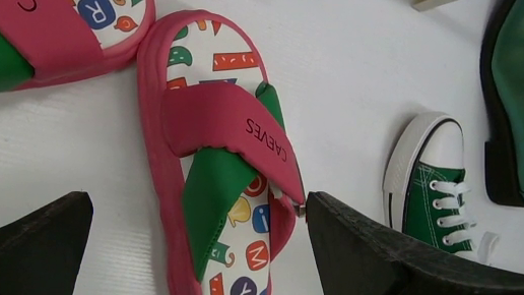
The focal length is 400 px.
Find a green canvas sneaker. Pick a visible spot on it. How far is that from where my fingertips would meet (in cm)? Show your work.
Where the fingertips would meet: at (197, 199), depth ~ 14.9 cm
Green canvas sneaker: at (426, 186), depth ~ 38.1 cm
Ahead = object depth - fingertip depth = 38.1 - 14.9 = 23.2 cm
Right of the fingertips ~ 21.1 cm
Down from the fingertips ~ 1.3 cm
Straight-line distance = sqrt(ahead**2 + right**2 + down**2) = sqrt(23.2**2 + 21.1**2 + 1.3**2) = 31.4 cm
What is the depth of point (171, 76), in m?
0.262
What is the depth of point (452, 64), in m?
0.450
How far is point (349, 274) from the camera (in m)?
0.106
